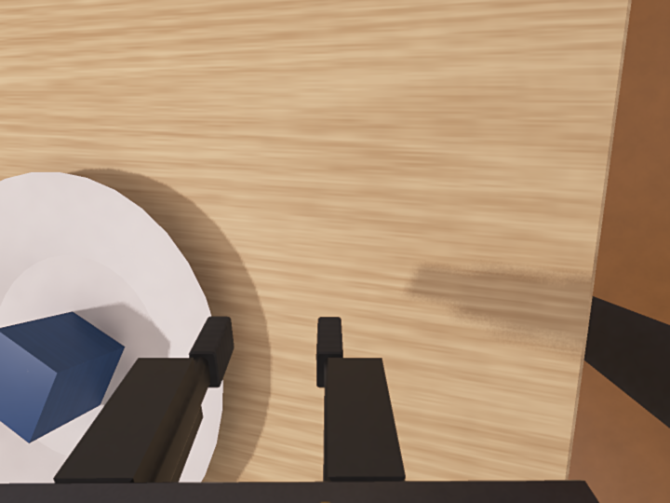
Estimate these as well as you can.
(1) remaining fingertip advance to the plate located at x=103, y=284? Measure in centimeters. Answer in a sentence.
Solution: It's 7.8cm.
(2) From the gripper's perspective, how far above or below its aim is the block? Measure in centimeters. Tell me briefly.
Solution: A correction of 4.1cm down.
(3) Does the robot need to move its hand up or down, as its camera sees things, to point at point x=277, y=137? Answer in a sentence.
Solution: Move up in the image.
